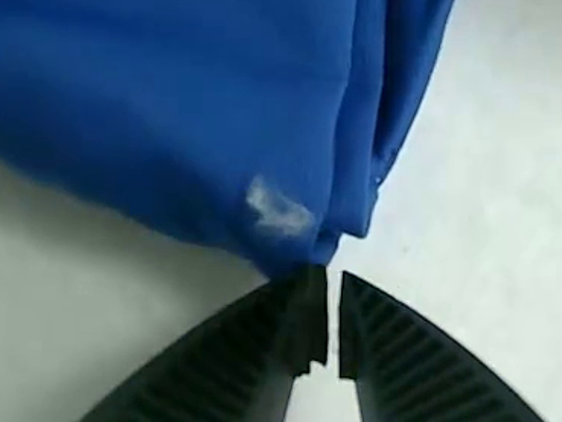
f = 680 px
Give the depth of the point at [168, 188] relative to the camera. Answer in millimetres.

120 mm

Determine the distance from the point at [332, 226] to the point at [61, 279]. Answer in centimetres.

5.2 cm

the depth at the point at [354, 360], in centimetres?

11.5 cm

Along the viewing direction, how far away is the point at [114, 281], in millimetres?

137 mm

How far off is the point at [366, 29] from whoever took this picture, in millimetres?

128 mm

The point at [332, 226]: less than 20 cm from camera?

Yes

